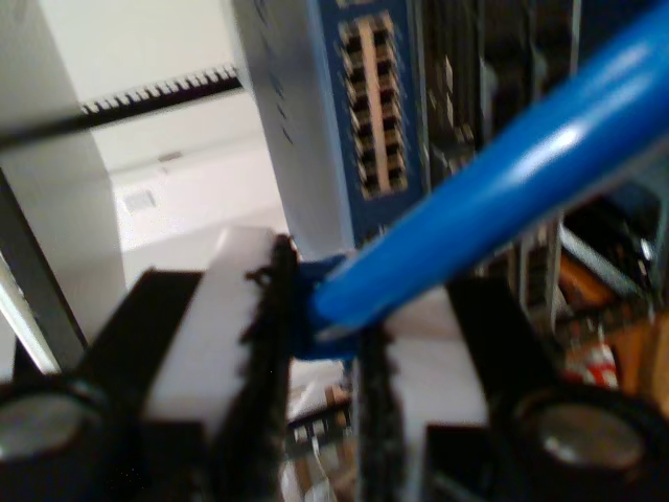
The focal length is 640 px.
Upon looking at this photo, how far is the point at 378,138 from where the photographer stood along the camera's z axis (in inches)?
12.32

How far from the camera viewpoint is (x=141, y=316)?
0.080 m

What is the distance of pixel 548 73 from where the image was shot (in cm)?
32.0

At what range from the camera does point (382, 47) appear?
0.292 metres

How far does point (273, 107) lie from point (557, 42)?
0.685ft

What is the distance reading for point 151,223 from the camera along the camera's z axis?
293.7 cm

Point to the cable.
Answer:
[502,188]

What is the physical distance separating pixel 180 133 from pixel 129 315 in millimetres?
2868

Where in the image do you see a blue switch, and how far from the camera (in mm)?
(345,116), 303 mm

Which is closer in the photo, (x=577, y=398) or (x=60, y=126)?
(x=577, y=398)

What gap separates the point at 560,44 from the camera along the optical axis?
0.317 metres

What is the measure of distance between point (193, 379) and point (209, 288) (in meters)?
0.020

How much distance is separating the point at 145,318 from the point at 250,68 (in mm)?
456

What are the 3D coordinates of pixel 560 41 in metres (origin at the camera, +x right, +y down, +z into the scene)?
(0.108, -0.102, 0.316)

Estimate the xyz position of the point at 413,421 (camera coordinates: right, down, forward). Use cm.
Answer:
(0.7, 1.7, 6.4)

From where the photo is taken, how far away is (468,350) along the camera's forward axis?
0.076 metres

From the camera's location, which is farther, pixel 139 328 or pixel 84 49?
pixel 84 49

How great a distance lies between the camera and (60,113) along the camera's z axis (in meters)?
0.505

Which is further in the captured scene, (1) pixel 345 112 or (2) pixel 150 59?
(2) pixel 150 59
